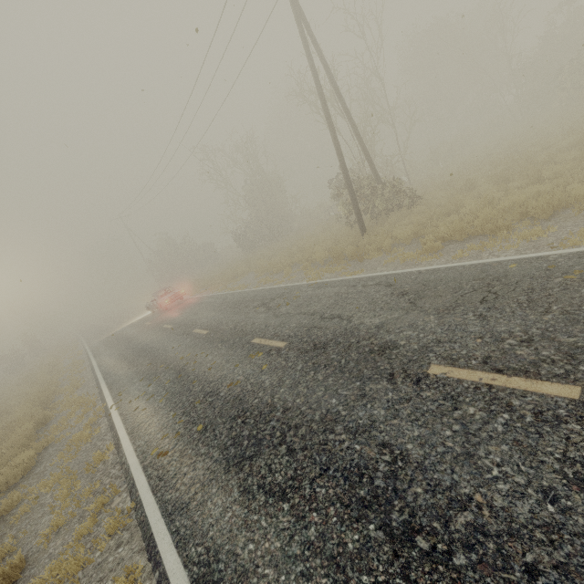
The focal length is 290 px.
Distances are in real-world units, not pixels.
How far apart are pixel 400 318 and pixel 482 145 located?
79.1 feet

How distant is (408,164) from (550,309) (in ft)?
77.6

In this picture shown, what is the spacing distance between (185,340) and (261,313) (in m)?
3.49

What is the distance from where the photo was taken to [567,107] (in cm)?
1873

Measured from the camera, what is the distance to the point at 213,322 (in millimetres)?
11766

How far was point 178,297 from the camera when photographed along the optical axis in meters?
20.7

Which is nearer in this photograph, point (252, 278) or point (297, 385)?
point (297, 385)

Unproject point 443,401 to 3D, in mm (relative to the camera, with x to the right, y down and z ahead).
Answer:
(1795, 1307, 3471)

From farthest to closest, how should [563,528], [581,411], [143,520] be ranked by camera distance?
[143,520] > [581,411] > [563,528]

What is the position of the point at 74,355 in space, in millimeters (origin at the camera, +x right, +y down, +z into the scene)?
(-17759, 5175, 23828)

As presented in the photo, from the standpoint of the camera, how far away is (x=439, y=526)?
2.44m

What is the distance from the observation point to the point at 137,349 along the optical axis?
45.4 feet

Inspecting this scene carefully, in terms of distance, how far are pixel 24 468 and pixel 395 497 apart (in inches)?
391

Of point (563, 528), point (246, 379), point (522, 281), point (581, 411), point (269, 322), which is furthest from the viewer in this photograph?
point (269, 322)

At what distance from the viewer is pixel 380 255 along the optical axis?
10469 mm

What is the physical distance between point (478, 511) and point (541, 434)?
0.94m

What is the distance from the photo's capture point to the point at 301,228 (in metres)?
28.1

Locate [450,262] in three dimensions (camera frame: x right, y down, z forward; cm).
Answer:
(396, -74, 731)

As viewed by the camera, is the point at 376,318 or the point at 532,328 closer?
the point at 532,328

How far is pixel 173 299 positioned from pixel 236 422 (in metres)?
17.1

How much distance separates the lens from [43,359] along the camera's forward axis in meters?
27.1

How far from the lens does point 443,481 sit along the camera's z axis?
8.90 feet

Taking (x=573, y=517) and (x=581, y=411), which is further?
(x=581, y=411)
